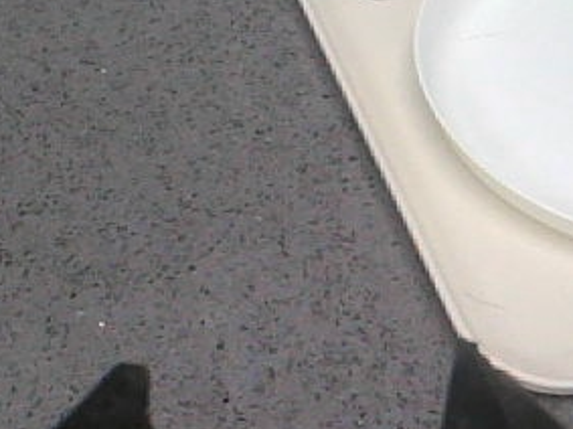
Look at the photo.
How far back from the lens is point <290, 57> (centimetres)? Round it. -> It's roughly 41 cm from the lens.
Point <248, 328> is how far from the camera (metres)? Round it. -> Point <248, 328> sits about 0.33 m away.
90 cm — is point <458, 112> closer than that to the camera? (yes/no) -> Yes
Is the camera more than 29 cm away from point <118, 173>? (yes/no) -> Yes
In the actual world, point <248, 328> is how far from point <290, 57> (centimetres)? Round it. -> About 13 cm, straight-line.
